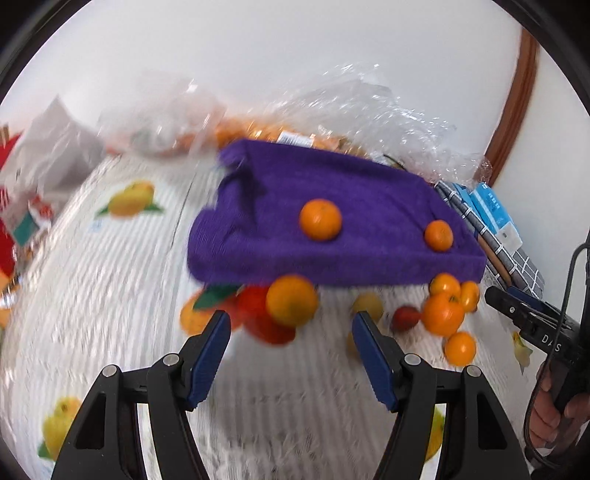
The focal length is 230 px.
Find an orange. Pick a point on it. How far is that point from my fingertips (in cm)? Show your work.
Where the fingertips would meet: at (291, 315), depth ~ 13.1 cm
Orange: at (320, 217), depth ~ 20.0 cm
Ahead = object depth - fingertip depth = 20.0 - 13.1 = 6.9 cm
Right of the fingertips ~ 2.6 cm
Down from the fingertips ~ -6.9 cm
Distance = sqrt(ahead**2 + right**2 + down**2) = sqrt(6.9**2 + 2.6**2 + (-6.9)**2) = 10.1 cm
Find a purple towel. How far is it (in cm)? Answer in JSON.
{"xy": [250, 239], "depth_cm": 15.5}
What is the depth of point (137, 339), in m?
0.119
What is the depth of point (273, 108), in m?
0.354
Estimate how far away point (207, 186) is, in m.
0.246
